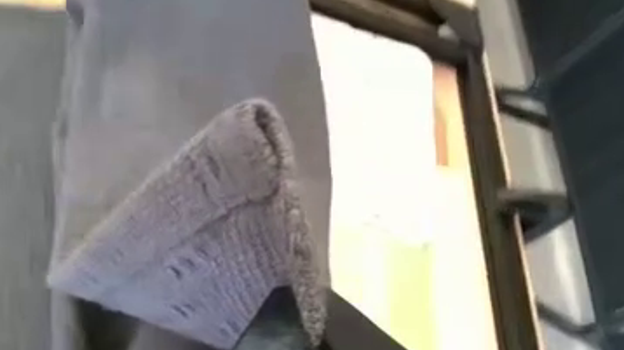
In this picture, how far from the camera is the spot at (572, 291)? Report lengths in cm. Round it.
148 centimetres

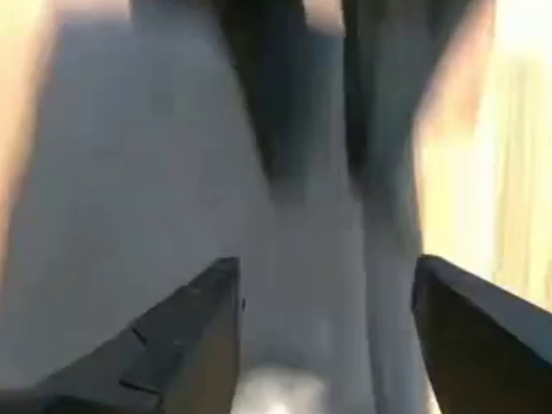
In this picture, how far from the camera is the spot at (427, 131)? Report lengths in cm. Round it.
31 centimetres

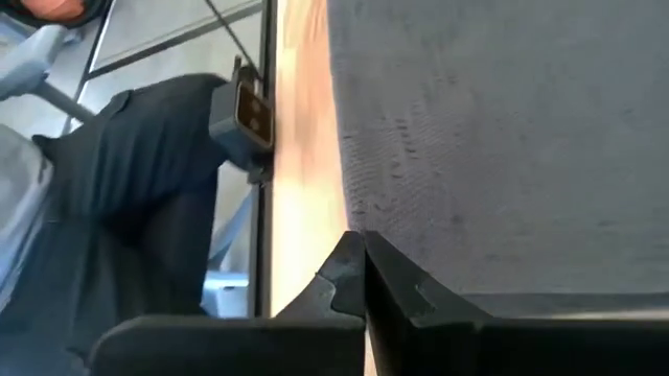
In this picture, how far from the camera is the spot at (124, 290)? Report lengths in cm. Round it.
47 centimetres

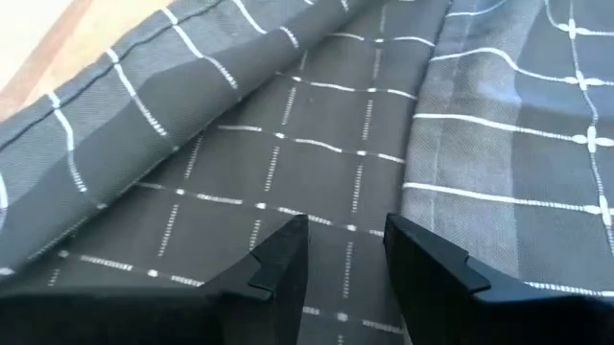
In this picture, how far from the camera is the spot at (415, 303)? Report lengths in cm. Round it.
8 centimetres

